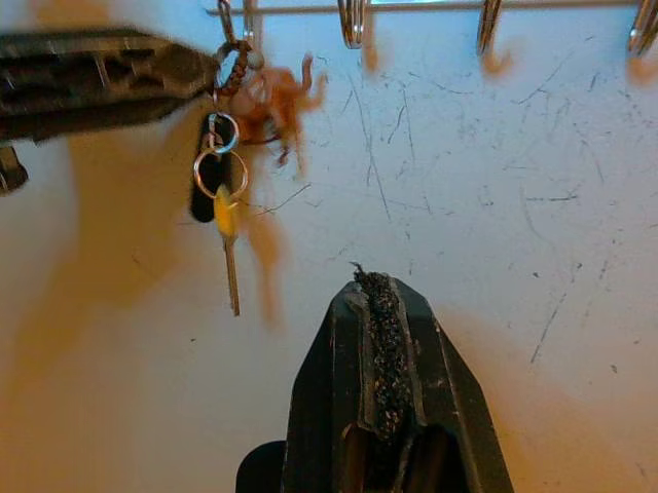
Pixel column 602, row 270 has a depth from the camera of 121 millimeters.
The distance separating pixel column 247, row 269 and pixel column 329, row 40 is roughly 91 millimeters.
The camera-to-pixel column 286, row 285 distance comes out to 162 millimeters.
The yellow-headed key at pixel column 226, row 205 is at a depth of 151 millimeters.
